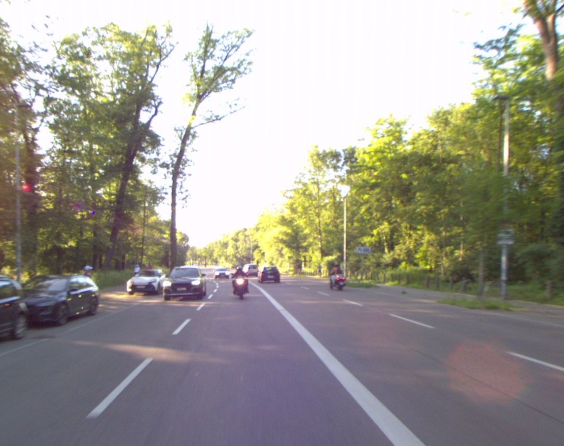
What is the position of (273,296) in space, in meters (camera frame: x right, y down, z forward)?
(-0.55, 3.77, 22.61)

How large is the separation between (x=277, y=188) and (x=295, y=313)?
6531 centimetres

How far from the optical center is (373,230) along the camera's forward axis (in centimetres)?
5205

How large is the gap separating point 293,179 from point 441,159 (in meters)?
24.8

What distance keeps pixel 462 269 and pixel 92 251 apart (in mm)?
34530

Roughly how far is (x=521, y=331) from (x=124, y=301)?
1727 centimetres

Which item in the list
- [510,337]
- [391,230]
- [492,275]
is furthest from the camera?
[391,230]

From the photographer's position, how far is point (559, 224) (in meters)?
22.7

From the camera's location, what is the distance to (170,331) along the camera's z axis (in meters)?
11.4

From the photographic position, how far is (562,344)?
9.24m

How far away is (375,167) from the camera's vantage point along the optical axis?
53989mm

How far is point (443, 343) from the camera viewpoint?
30.4 ft

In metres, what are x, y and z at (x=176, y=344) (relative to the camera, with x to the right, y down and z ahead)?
(-2.38, 2.66, 9.49)

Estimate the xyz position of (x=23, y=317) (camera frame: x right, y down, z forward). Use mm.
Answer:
(-6198, 2230, 10007)

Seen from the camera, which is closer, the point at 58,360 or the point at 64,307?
the point at 58,360

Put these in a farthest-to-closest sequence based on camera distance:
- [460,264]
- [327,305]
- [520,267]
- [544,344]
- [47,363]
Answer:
[460,264], [520,267], [327,305], [544,344], [47,363]

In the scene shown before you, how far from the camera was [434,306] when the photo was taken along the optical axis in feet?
56.4

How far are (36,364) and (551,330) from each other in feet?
37.3

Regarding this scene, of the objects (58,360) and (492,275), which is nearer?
(58,360)

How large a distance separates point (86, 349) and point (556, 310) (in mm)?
15662

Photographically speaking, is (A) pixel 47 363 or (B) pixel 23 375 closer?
(B) pixel 23 375

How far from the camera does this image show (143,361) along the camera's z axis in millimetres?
7774

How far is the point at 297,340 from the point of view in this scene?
9795 millimetres
